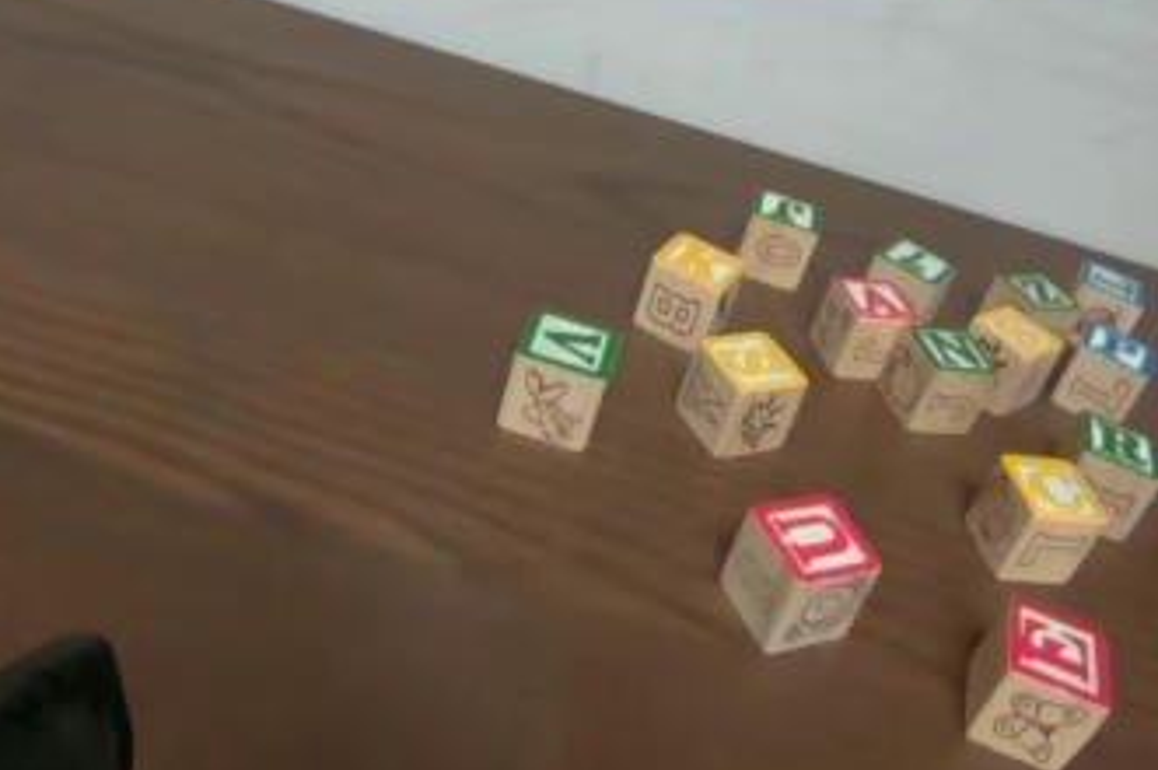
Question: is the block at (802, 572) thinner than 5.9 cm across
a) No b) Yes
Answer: b) Yes

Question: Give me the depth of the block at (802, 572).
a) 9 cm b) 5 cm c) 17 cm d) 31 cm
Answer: d) 31 cm

